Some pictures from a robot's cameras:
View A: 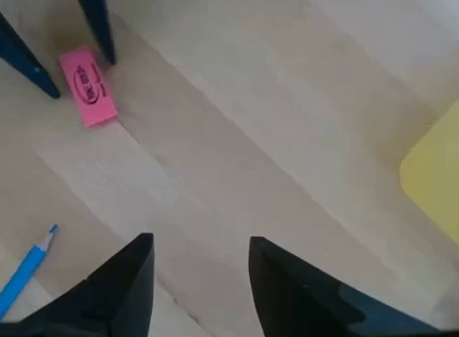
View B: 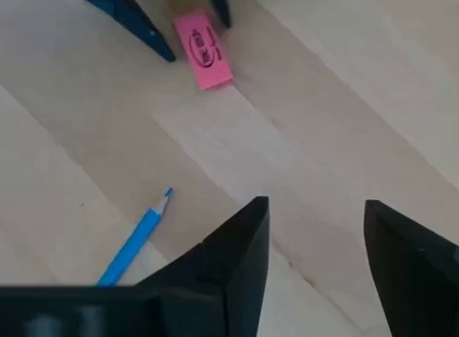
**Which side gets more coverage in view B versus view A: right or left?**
left

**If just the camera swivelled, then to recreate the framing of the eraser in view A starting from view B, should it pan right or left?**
right

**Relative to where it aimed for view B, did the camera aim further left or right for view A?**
right

